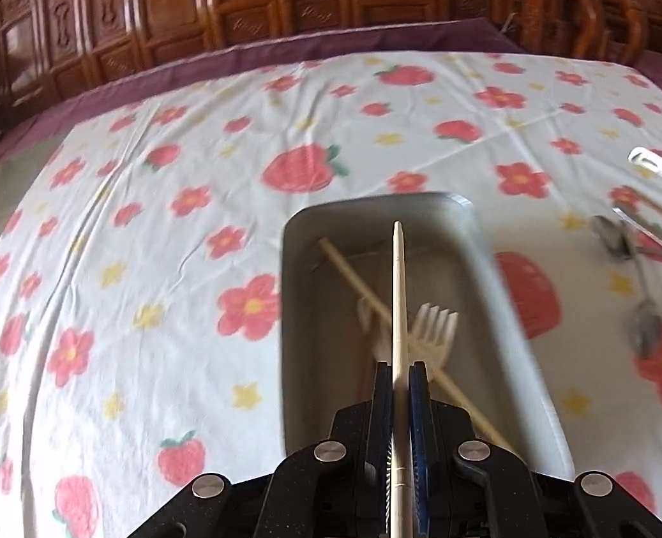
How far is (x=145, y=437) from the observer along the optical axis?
0.22 meters

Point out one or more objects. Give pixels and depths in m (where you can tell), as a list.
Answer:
- white plastic fork [434, 334]: 0.224 m
- grey metal tray [300, 251]: 0.259 m
- pale wooden chopstick [399, 302]

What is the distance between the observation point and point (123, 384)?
24.9cm

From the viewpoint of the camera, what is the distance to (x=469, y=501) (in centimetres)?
6.5

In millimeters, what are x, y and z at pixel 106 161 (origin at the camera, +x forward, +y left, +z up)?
(466, 315, 146)

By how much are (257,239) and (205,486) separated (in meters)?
0.26

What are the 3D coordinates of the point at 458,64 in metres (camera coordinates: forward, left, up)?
(0.518, -0.181, 0.314)

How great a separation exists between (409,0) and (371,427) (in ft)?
4.15

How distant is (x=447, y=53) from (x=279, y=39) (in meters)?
0.68

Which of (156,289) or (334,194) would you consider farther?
(334,194)

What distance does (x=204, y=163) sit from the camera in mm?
411

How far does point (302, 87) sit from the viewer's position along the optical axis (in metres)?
0.51

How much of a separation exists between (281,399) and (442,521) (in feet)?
0.39

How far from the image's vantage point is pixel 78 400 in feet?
0.80

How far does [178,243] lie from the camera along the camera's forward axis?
1.090 ft

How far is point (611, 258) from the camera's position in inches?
10.12

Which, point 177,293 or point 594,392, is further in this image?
point 177,293

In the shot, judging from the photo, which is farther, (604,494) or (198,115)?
(198,115)
